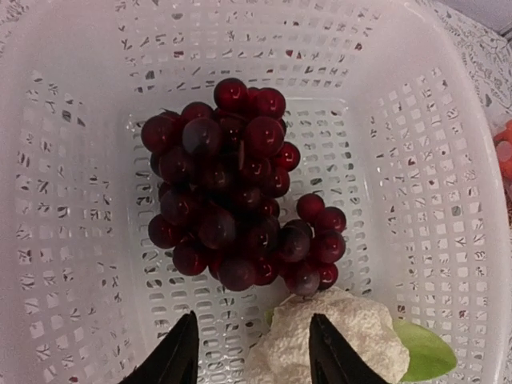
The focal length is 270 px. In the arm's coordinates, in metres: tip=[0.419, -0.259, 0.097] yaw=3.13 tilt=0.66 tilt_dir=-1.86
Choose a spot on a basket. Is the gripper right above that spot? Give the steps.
Basket: at (388, 128)
Spot straight below the gripper: (227, 287)
Offset right in the image: about 0.119 m
Offset up in the image: about 0.115 m
Image right, in the arm's axes = (cos(yaw), sin(yaw)) = (cos(3.13), sin(3.13)) = (-1.000, 0.012)
Image up, in the arm's axes = (-sin(yaw), cos(yaw)) = (-0.012, -1.000)
Move = offset right * image right + offset up * image up = 0.119 * (-1.000, 0.012) + 0.115 * (-0.012, -1.000) = (-0.120, -0.114) m
Target = tip + move = (0.419, -0.259) + (-0.120, -0.114) = (0.299, -0.373) m
Distance to move = sqrt((-0.120)^2 + (-0.114)^2) = 0.166 m
Lined up (within 0.02 m)? 0.166 >= 0.02, so no
